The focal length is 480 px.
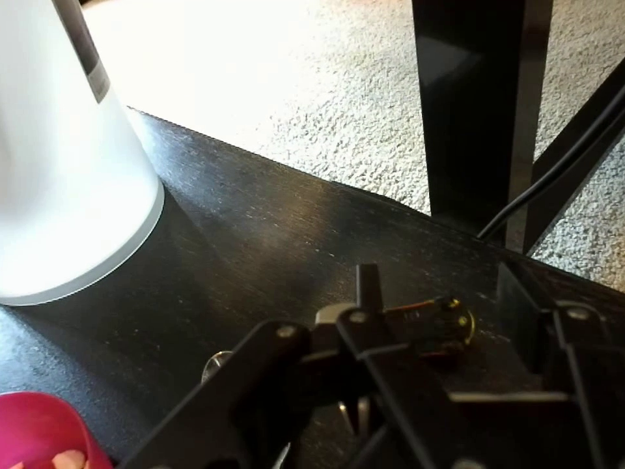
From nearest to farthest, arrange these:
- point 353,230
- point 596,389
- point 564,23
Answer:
1. point 596,389
2. point 353,230
3. point 564,23

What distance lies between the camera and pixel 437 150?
483 millimetres

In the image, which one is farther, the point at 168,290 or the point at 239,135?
the point at 239,135

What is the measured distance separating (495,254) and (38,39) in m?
0.291

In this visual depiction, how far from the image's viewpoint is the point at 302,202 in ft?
1.222

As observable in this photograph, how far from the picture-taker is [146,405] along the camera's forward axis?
0.290 m

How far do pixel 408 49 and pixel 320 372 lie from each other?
4.468ft

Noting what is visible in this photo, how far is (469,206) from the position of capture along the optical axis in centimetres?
51.4

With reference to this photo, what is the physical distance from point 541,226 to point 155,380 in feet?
2.122

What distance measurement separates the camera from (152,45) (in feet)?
5.861

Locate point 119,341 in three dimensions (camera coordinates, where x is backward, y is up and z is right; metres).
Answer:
(-0.326, -0.070, -0.126)

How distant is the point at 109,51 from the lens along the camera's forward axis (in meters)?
1.847

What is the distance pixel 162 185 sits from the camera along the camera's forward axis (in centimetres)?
42.3

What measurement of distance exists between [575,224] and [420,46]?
0.575 metres

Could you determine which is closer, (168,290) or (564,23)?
(168,290)

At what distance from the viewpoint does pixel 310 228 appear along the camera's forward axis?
35.1 cm

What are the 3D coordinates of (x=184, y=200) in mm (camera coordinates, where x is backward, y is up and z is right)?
(-408, 28, -105)

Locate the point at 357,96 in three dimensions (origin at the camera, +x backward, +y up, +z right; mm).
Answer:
(-1251, 362, 120)

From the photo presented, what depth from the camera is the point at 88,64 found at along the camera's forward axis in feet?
1.028

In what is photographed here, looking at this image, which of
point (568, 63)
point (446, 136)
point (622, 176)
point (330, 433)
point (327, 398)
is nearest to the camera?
point (327, 398)

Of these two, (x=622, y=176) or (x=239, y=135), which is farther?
(x=239, y=135)

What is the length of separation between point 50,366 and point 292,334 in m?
0.273

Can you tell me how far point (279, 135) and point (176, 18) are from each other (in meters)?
0.977
